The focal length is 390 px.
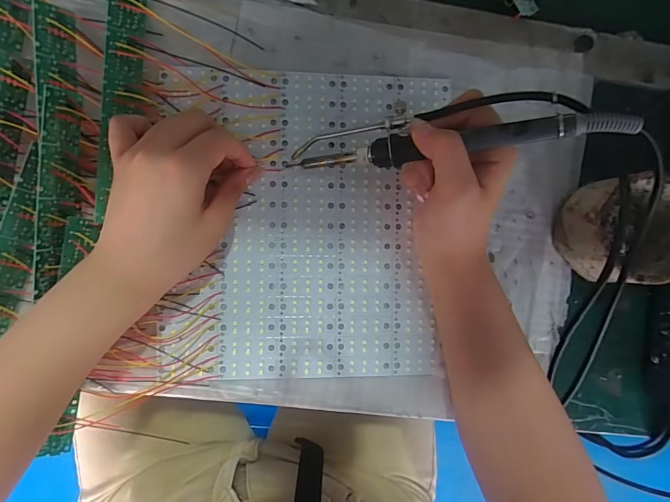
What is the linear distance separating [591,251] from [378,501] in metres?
0.347

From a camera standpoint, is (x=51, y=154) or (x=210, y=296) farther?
(x=210, y=296)

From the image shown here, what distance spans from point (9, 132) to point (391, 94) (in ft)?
0.929

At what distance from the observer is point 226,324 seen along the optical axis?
0.302 m

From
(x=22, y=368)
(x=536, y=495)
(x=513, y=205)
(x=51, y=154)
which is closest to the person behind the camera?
(x=22, y=368)

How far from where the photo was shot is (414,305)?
1.064ft

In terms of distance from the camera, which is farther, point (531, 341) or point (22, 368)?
point (531, 341)

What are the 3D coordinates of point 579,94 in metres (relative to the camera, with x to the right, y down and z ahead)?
(0.201, -0.130, 0.337)

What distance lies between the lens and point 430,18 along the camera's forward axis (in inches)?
12.64

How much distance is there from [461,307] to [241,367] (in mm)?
171

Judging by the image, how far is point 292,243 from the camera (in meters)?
0.310

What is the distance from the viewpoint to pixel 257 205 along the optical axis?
305 mm

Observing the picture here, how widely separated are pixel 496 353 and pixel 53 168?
322mm

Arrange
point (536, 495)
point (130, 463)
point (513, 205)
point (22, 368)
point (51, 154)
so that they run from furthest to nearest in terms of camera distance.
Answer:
point (130, 463) → point (513, 205) → point (536, 495) → point (51, 154) → point (22, 368)

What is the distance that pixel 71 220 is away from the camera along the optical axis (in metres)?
0.265

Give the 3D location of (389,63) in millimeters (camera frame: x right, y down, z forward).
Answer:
(42, -150, 316)

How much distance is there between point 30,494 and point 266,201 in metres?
1.135

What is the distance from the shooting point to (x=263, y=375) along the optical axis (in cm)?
30.6

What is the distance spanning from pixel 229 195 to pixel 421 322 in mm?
182

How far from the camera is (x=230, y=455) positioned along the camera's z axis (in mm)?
427

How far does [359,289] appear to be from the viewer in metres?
0.318

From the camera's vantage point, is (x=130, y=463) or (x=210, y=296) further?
(x=130, y=463)

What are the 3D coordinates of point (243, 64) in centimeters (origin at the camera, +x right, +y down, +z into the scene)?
(-7.2, -14.4, 30.0)
